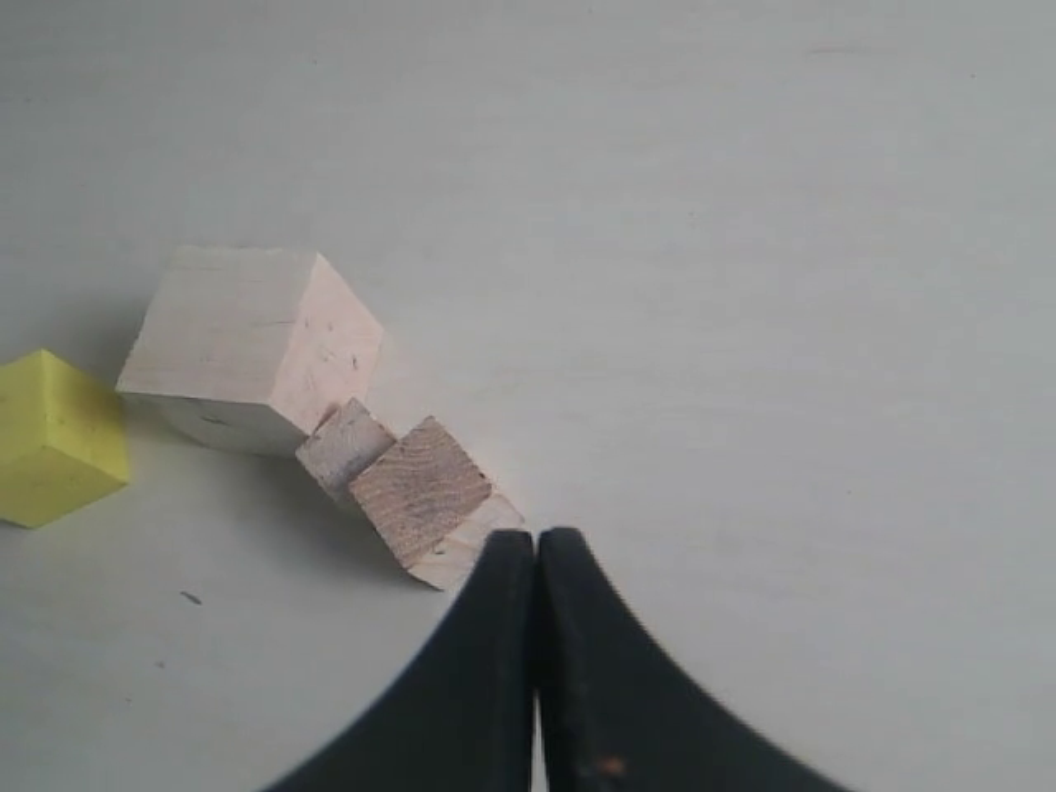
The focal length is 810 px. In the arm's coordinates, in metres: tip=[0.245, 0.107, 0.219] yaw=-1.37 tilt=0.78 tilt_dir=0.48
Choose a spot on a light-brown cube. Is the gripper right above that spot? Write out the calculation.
Light-brown cube: pixel (421, 489)
Where the gripper would land: (671, 663)
Offset right in the picture ≈ -0.096 m
Offset up in the picture ≈ 0.065 m
Picture right, in the arm's axes = (cos(yaw), sin(yaw)) = (cos(-1.37), sin(-1.37)) = (0.199, -0.980)
Picture up, in the arm's axes = (-sin(yaw), cos(yaw)) = (0.980, 0.199)
Move = offset right · picture right + offset up · picture up = -0.096 · (0.199, -0.980) + 0.065 · (0.980, 0.199) = (0.045, 0.107) m
Target = tip + move = (0.245, 0.107) + (0.045, 0.107) = (0.290, 0.214) m
Length of the move = √(0.045² + 0.107²) = 0.116 m
Lined up (within 0.02 m)? 0.116 ≥ 0.02, so no
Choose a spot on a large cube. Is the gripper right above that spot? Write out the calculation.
Large cube: pixel (249, 347)
Where the gripper would land: (671, 663)
Offset right in the picture ≈ -0.172 m
Offset up in the picture ≈ 0.128 m
Picture right, in the arm's axes = (cos(yaw), sin(yaw)) = (cos(-1.37), sin(-1.37)) = (0.199, -0.980)
Picture up, in the arm's axes = (-sin(yaw), cos(yaw)) = (0.980, 0.199)
Move = offset right · picture right + offset up · picture up = -0.172 · (0.199, -0.980) + 0.128 · (0.980, 0.199) = (0.091, 0.194) m
Target = tip + move = (0.245, 0.107) + (0.091, 0.194) = (0.336, 0.301) m
Length of the move = √(0.091² + 0.194²) = 0.214 m
Lined up (within 0.02 m)? 0.214 ≥ 0.02, so no
